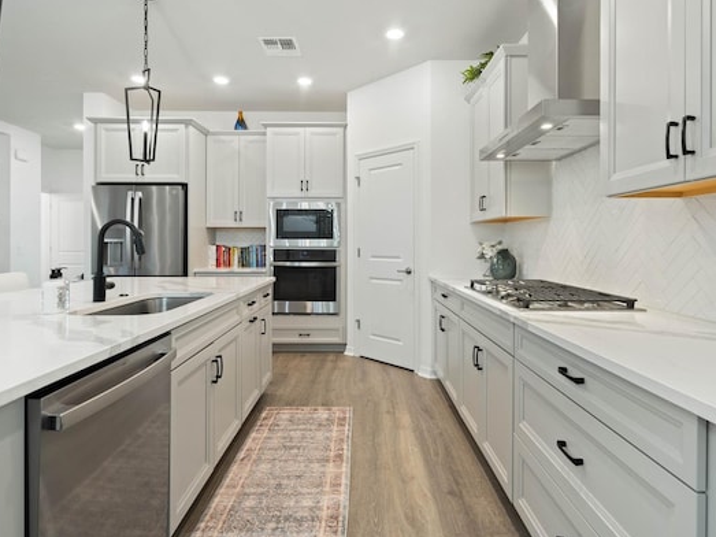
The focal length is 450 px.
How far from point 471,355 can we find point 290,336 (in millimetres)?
2770

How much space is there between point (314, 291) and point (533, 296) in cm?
318

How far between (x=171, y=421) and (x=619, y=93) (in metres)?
1.94

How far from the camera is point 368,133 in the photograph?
181 inches

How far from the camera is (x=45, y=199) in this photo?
808cm

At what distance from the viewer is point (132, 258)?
15.4 ft

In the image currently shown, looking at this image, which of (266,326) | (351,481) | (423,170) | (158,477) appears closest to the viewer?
(158,477)

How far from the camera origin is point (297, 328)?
4991mm

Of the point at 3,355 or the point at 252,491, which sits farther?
the point at 252,491

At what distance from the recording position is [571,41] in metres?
2.15

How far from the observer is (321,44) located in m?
3.79

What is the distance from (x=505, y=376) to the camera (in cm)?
197

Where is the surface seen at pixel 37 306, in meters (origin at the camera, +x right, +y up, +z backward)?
(-1.28, -0.15, -1.84)

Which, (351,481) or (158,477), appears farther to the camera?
(351,481)

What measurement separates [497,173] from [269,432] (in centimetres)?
230

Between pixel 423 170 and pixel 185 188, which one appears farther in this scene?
pixel 185 188

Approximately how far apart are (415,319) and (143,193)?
3.10 metres

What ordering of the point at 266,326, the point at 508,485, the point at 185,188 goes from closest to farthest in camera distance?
the point at 508,485 → the point at 266,326 → the point at 185,188

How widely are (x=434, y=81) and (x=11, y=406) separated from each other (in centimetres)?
396

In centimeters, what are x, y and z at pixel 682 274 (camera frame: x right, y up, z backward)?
(125, -2, -172)

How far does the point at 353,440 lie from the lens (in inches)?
107

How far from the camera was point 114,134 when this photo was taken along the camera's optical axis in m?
4.82

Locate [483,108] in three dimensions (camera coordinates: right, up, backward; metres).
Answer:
(0.93, 1.18, -3.32)
